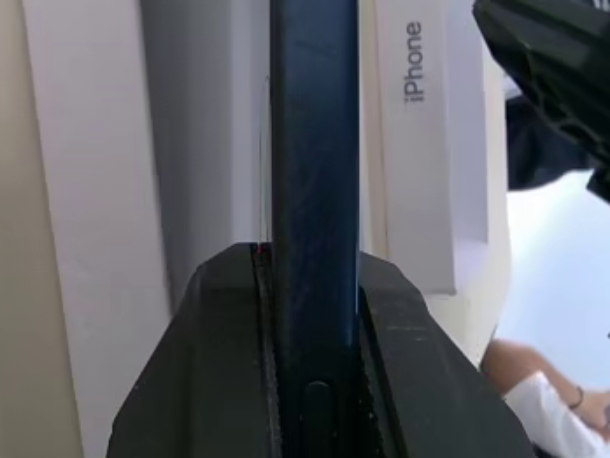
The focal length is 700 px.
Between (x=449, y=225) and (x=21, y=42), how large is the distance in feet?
0.618

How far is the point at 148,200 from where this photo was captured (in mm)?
120

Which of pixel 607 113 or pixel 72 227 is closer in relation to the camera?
pixel 72 227

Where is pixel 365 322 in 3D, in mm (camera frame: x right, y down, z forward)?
(6, 10, 74)

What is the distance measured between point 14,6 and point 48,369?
68 mm

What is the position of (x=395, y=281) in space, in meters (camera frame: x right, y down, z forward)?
(0.010, 0.006, 0.081)

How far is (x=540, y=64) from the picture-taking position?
18.8 cm

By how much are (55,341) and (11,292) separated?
1.5 cm

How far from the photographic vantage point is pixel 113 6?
0.378 ft

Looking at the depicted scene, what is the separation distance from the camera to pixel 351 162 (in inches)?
2.79

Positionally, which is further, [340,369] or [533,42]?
[533,42]

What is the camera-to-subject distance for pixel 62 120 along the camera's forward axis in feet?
0.403

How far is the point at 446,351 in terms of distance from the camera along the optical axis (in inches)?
2.74

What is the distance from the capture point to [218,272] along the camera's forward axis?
0.266 ft

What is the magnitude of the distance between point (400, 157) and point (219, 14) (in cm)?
11.4

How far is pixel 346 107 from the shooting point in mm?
72

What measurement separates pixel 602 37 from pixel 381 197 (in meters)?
0.112

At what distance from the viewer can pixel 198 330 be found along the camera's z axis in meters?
0.069

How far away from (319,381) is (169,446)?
0.016 meters

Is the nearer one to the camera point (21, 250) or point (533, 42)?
point (21, 250)

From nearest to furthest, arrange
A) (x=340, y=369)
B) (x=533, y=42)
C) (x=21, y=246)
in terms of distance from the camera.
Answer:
(x=340, y=369)
(x=21, y=246)
(x=533, y=42)

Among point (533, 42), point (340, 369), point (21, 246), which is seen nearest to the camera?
point (340, 369)

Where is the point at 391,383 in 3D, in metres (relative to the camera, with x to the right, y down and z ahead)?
(0.008, 0.014, 0.063)
